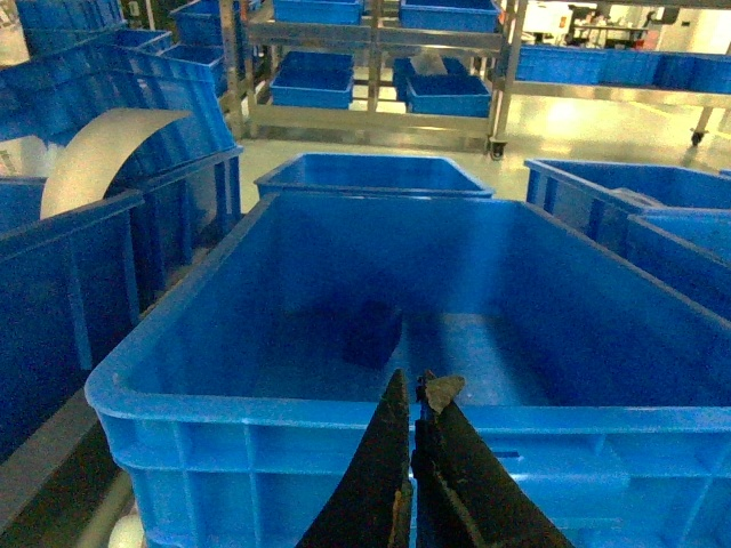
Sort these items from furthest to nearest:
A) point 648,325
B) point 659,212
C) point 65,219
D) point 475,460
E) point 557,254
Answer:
point 659,212 → point 557,254 → point 65,219 → point 648,325 → point 475,460

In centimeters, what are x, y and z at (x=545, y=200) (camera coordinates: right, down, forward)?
(31.5, -15.8, 85.7)

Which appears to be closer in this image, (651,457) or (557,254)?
(651,457)

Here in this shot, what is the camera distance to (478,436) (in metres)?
0.082

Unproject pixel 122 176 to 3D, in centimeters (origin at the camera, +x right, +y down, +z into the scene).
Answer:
(-30.6, -13.2, 55.8)

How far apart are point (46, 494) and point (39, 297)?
0.495ft

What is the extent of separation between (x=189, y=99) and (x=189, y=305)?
63.5 cm

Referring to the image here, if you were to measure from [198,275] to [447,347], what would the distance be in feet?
1.060

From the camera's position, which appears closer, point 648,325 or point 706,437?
point 706,437

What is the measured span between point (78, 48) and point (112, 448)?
57.2 centimetres

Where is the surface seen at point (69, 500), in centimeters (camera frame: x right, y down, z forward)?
(-20.9, 14.8, 31.5)

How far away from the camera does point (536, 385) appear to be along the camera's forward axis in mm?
481

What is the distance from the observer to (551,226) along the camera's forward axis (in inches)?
18.87

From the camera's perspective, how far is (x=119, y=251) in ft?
1.604

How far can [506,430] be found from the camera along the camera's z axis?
0.562 feet

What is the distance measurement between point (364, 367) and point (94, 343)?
0.884ft

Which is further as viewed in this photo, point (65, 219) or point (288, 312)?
point (288, 312)

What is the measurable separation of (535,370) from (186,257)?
0.520 m

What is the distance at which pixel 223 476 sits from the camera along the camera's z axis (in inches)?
7.45

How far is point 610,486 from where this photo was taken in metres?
0.173

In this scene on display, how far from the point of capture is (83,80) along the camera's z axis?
0.575 metres

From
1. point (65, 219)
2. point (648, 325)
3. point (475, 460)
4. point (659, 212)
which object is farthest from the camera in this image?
point (659, 212)

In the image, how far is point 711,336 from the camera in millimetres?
267
